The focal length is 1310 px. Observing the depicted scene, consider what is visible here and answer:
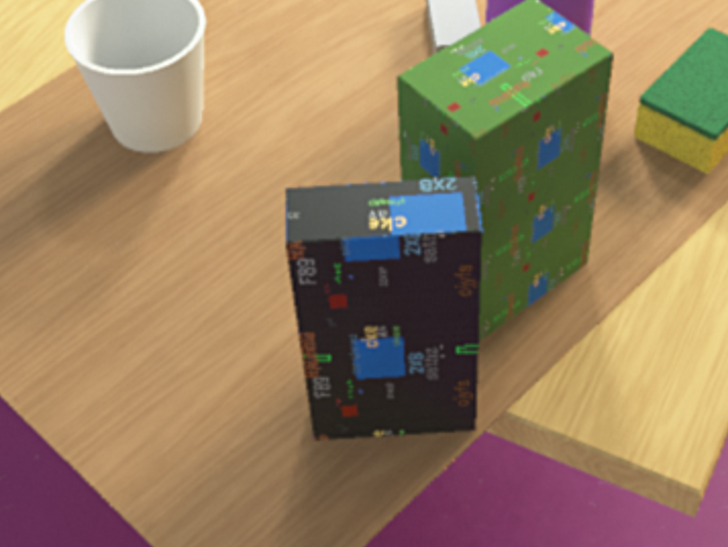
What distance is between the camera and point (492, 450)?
1497mm

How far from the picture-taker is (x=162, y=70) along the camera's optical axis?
834 millimetres

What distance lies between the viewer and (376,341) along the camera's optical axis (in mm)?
680

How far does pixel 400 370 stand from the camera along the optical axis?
701 millimetres

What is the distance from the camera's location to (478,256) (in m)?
0.628

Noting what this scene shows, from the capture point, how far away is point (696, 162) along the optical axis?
86.3 centimetres

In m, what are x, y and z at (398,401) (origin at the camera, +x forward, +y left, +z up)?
(0.723, -0.019, -0.070)

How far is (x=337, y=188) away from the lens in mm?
635

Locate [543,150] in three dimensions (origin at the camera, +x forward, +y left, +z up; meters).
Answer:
(0.699, -0.096, 0.066)

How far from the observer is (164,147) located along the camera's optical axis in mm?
901

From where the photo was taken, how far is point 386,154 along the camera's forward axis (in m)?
0.891
